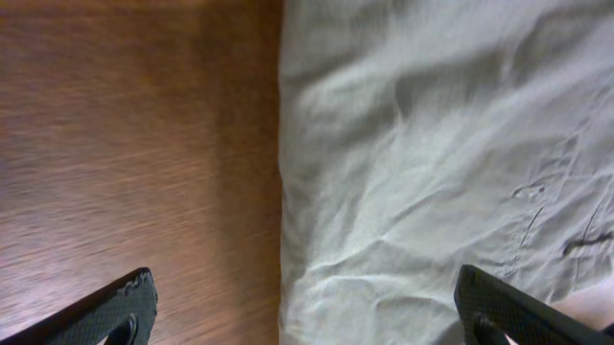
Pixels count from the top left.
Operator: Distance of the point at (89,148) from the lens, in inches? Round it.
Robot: 4 in
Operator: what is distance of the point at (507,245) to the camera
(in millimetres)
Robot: 207 mm
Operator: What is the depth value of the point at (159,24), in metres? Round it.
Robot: 0.10 m
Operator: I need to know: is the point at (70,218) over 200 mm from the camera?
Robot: No
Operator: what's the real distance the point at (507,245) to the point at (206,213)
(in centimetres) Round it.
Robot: 19 cm
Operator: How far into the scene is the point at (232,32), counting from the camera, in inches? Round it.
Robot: 4 in
